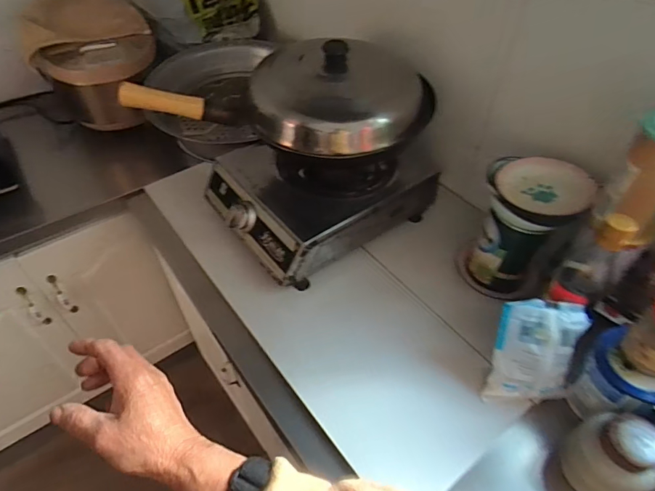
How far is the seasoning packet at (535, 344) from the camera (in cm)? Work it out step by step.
Edges: (548, 300), (524, 399)
Real span ~ 13.9 cm
Span in the image = sqrt((548 - 524)**2 + (399 - 300)**2) = 102 px
Focal length ~ 430 px
Depth = focal length * real span / span in the image = 430 * 13.9 / 102 = 58.6 cm
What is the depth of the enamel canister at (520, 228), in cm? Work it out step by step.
Edges: (550, 157), (503, 300)
Real span ~ 24.9 cm
Span in the image = sqrt((550 - 503)**2 + (300 - 157)**2) = 151 px
Depth = focal length * real span / span in the image = 430 * 24.9 / 151 = 70.9 cm
